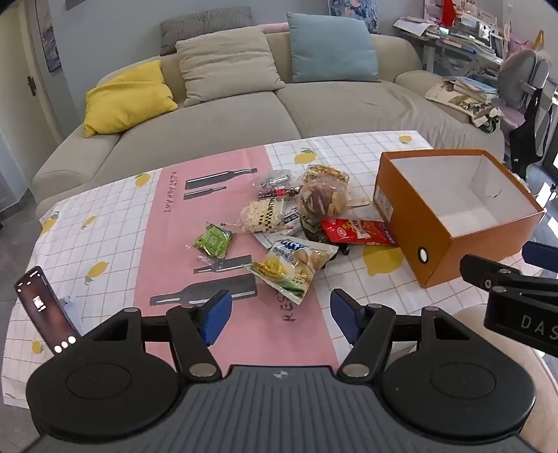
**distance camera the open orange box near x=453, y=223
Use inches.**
17.2 in.

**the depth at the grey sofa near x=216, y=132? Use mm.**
759 mm.

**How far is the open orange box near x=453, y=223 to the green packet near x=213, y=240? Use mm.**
456 mm.

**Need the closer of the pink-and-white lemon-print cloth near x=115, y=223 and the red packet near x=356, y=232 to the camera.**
The red packet.

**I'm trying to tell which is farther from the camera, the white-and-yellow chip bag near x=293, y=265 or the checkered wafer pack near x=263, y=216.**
The checkered wafer pack.

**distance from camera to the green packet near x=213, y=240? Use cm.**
42.1 cm.

